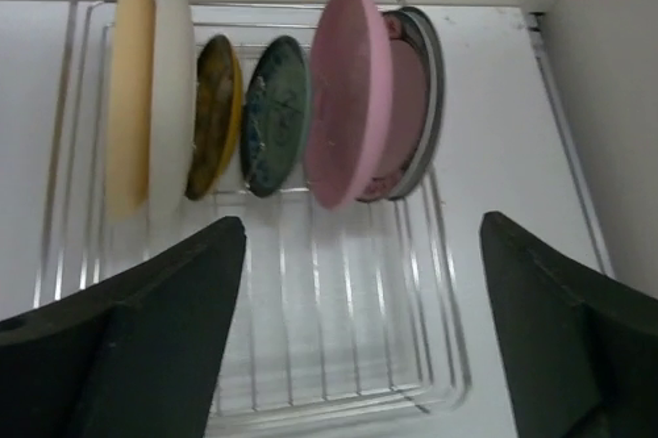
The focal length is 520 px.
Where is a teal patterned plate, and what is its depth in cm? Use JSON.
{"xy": [275, 115], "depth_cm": 45.7}
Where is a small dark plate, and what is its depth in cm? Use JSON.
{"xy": [216, 117], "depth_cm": 41.3}
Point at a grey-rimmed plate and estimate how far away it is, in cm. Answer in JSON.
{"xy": [420, 90], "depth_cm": 43.0}
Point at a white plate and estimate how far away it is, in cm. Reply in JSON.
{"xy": [170, 90], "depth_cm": 35.0}
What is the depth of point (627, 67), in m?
0.602
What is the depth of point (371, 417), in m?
0.471
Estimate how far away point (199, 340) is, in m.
0.108
